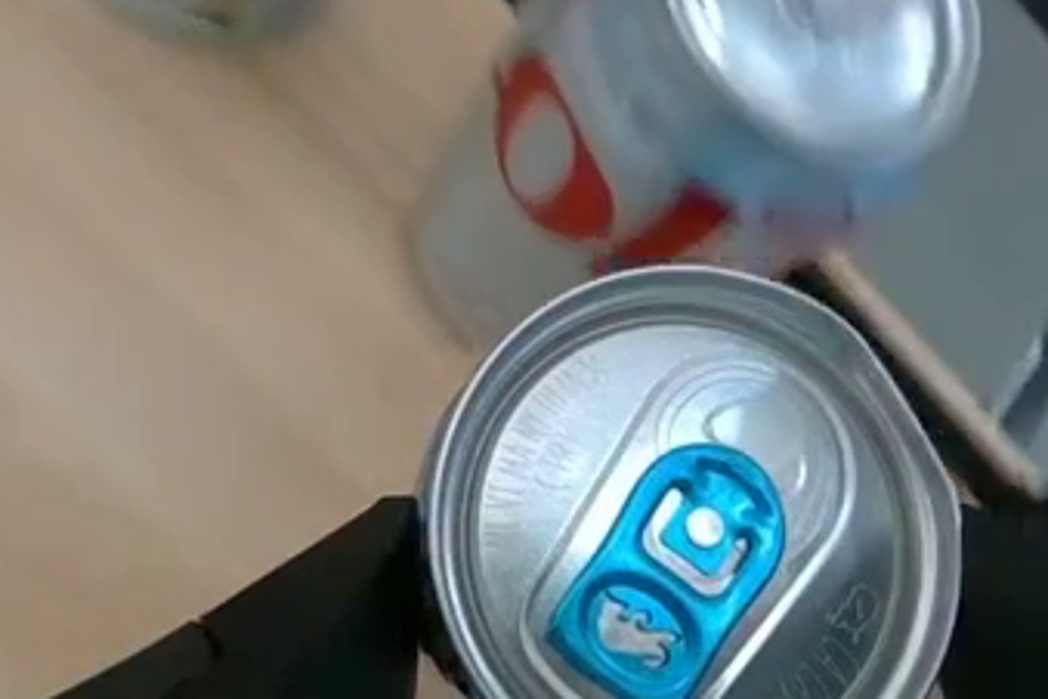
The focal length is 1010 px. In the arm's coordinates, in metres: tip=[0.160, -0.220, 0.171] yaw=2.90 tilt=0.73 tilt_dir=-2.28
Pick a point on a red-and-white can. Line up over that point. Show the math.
Red-and-white can: pixel (774, 41)
Going straight down, the gripper lands at: (682, 544)
Error right in the picture: about 0.018 m
Error up in the picture: about 0.070 m
Picture right, in the arm's axes = (cos(yaw), sin(yaw)) = (cos(2.90), sin(2.90)) = (-0.971, 0.239)
Picture up, in the arm's axes = (-sin(yaw), cos(yaw)) = (-0.239, -0.971)
Move = error right * picture right + error up * picture up = 0.018 * (-0.971, 0.239) + 0.070 * (-0.239, -0.971) = (-0.034, -0.064) m
New position = tip + move = (0.160, -0.220) + (-0.034, -0.064) = (0.126, -0.284) m
Length of the move = sqrt((-0.034)^2 + (-0.064)^2) = 0.072 m
Lined up before the move (within 0.02 m)? 0.072 >= 0.02, so no
